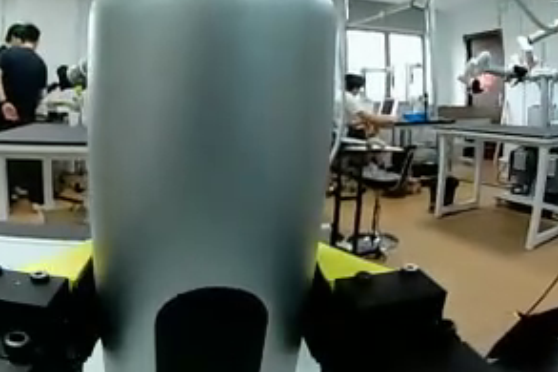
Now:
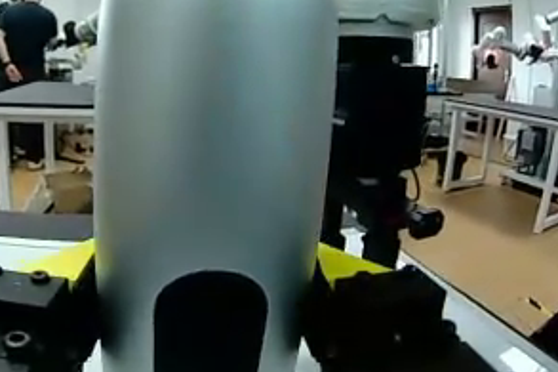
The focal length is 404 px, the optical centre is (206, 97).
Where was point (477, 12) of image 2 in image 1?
[468, 39]
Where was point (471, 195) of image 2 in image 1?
[464, 219]
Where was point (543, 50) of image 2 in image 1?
[528, 70]
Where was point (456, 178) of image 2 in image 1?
[448, 203]
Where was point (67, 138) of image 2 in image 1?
[66, 179]
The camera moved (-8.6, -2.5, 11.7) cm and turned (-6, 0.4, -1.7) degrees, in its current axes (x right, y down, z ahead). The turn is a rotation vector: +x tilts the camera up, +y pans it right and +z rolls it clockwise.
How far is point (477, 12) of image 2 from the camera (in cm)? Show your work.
Same point in image 1: (468, 39)
Lens distortion: too large to triangulate
Depth ≈ 535.7 cm
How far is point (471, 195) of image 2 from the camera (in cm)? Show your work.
Same point in image 1: (464, 219)
Lens distortion: too large to triangulate
Depth ≈ 265.9 cm
